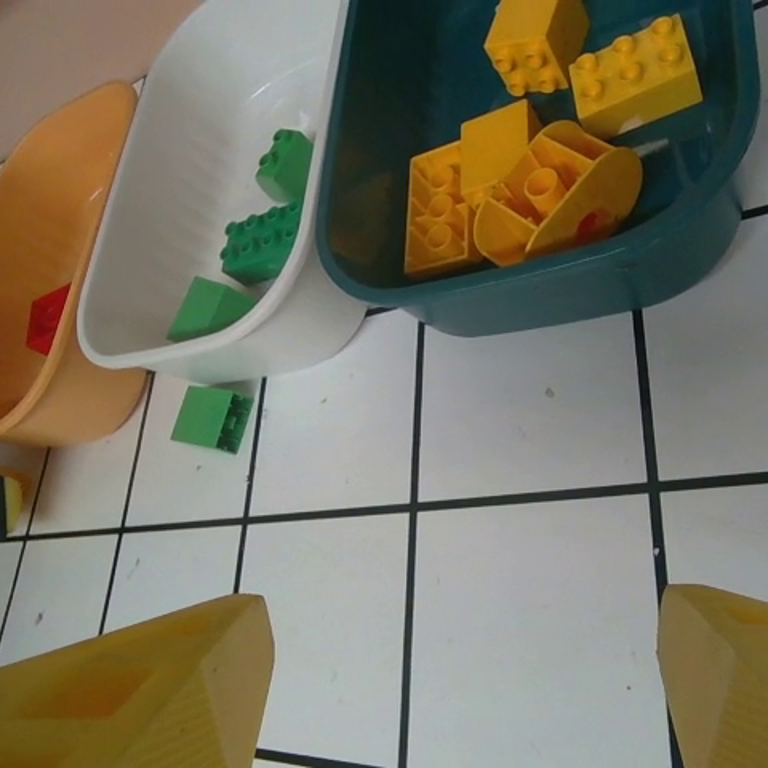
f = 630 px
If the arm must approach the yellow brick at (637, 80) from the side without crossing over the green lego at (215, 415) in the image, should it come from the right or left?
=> Right
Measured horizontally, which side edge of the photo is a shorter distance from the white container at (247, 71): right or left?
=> Left
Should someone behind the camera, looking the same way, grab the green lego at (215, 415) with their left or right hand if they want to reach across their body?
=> Right
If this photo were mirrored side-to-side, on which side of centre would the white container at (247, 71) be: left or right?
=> Right
